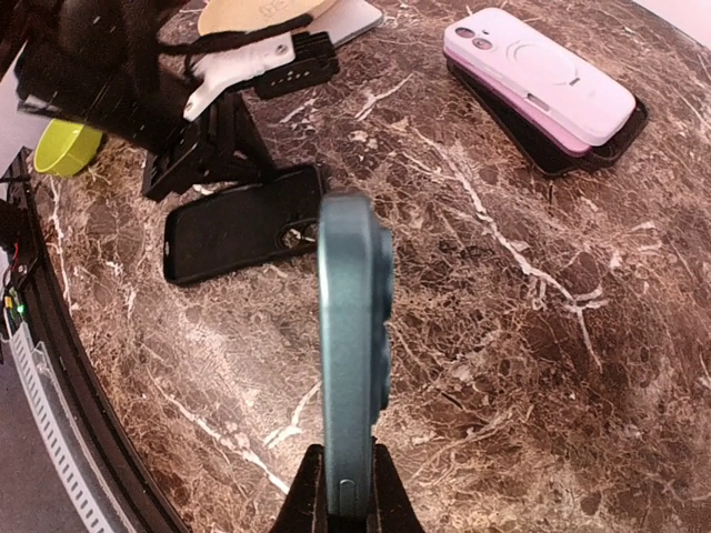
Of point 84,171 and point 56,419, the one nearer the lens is point 56,419.
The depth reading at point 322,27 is 351 millimeters.
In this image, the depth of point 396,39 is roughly 330 millimeters.
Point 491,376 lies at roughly 227 millimeters from the camera.
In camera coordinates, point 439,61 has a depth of 309 millimeters.
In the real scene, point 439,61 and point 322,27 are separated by 136 millimeters, point to point.
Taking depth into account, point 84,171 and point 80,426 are 309 millimeters apart.
